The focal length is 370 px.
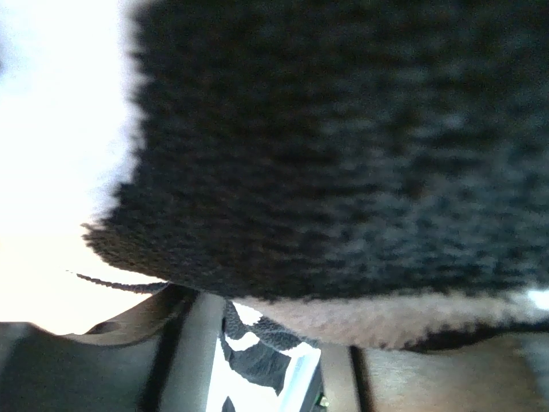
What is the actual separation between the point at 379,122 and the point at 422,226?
0.01 m

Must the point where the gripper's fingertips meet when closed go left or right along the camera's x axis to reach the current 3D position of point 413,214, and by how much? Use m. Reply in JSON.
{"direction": "right", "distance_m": 0.018}

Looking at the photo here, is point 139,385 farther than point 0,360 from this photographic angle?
Yes

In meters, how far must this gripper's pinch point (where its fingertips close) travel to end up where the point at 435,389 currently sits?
0.11

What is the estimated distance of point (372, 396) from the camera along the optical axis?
0.06 meters

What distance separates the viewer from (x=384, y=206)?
0.143 feet

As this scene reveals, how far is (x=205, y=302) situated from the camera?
98 mm

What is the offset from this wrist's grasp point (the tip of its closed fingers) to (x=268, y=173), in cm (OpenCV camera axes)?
(0.1, -2.4, -10.4)

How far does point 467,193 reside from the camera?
3.8 centimetres

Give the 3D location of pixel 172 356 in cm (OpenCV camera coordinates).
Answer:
(-1.8, 2.7, 6.6)

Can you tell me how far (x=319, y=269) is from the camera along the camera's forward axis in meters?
0.06

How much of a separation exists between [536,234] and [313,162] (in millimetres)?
25

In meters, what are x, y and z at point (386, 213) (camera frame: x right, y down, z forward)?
(0.013, 0.001, 0.044)

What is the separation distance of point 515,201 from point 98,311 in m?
0.17

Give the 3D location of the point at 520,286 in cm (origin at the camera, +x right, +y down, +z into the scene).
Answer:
(3.0, 1.0, 4.5)

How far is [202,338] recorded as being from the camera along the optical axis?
0.10 meters

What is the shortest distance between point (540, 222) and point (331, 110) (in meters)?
0.03

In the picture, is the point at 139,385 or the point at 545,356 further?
the point at 139,385

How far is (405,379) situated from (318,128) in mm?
37

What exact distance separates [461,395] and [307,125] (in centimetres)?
3.4

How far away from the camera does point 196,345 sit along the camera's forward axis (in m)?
0.09

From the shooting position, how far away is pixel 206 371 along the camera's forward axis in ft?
0.34

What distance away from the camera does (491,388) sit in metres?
0.04
